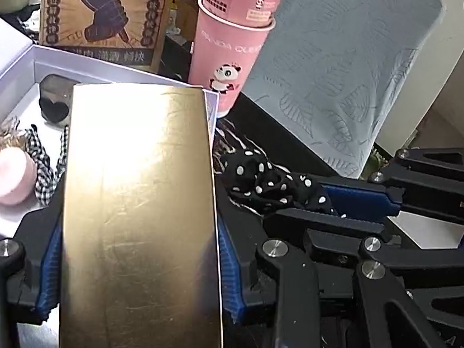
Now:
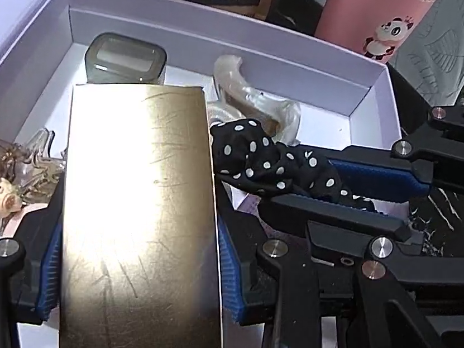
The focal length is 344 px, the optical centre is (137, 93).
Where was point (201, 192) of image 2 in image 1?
moved
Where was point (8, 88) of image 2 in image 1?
out of view
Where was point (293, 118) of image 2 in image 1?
hidden
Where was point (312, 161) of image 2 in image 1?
moved
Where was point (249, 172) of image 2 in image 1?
moved
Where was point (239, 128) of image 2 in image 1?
moved
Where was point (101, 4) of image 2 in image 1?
[52, 59]
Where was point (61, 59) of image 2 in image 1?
[27, 90]
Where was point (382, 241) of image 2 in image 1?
on the gripper
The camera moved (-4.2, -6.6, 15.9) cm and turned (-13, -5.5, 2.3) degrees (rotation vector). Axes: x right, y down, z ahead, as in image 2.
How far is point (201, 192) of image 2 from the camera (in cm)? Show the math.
Same point in image 1: it moved, so can't triangulate
Depth ~ 9.4 cm
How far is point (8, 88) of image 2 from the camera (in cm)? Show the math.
Same point in image 1: out of view, so can't triangulate
Depth ~ 17.9 cm
